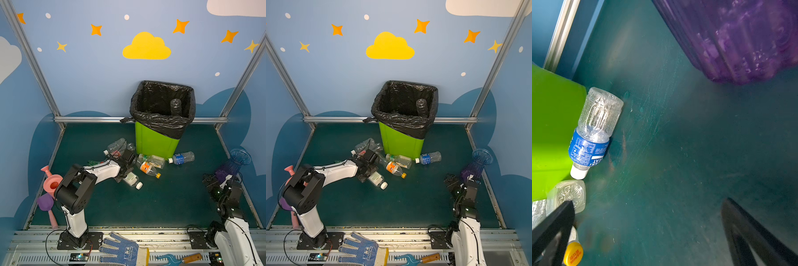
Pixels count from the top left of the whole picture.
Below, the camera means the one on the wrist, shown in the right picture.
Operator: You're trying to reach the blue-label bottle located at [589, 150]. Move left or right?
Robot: left
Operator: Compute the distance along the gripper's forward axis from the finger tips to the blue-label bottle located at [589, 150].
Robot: 14.5 cm
